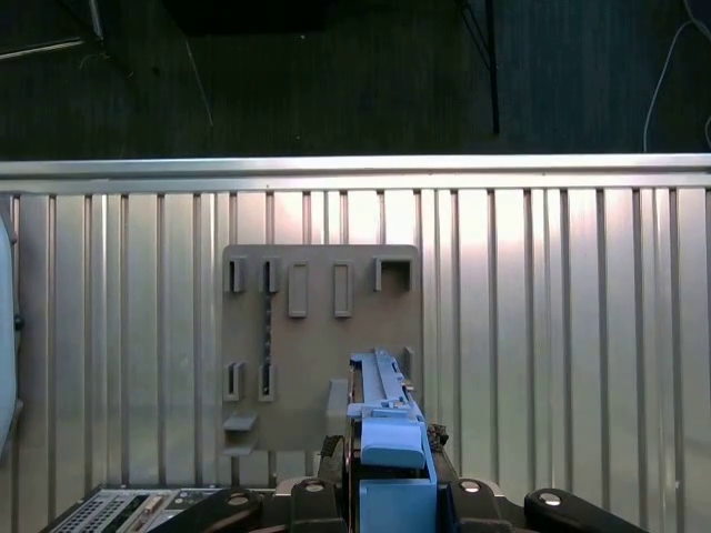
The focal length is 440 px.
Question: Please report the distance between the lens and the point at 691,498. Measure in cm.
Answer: Depth: 46.5 centimeters.

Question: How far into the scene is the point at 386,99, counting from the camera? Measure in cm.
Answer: Its depth is about 129.9 centimeters.

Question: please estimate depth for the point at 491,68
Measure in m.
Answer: 1.185 meters, roughly.

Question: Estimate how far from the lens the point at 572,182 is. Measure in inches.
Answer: Maybe 18.6 inches.

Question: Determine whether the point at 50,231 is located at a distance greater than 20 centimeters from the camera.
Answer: yes

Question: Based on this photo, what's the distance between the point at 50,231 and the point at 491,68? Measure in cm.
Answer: The distance is about 112.2 centimeters.

